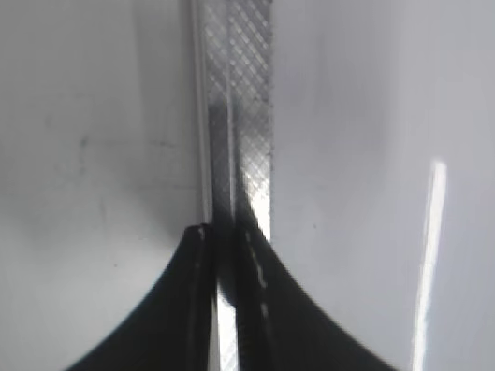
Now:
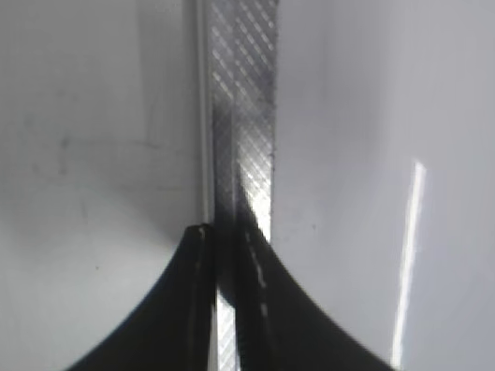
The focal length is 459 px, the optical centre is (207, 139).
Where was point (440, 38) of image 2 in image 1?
[456, 40]
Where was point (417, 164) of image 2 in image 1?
[434, 163]
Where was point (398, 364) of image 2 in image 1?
[420, 364]
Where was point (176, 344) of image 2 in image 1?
on the gripper
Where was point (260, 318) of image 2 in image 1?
on the gripper
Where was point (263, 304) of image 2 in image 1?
on the gripper
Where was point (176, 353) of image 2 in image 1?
on the gripper
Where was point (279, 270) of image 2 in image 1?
on the gripper
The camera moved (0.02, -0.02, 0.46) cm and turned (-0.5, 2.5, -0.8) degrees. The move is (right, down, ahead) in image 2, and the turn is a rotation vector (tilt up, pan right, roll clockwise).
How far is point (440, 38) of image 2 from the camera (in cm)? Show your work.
Match in image 1: (456, 40)
Lens distortion: small
Corrected for the turn = (456, 40) rotated by (0.5, -2.5, 0.8) degrees = (432, 41)
Disparity in x = 432 - 440 = -8 px, too small to triangulate
Estimated depth ≈ 11.8 cm
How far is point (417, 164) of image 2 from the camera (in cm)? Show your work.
Match in image 1: (434, 163)
Lens distortion: small
Corrected for the turn = (434, 163) rotated by (0.5, -2.5, 0.8) degrees = (409, 162)
Disparity in x = 409 - 417 = -8 px, too small to triangulate
Estimated depth ≈ 12.8 cm
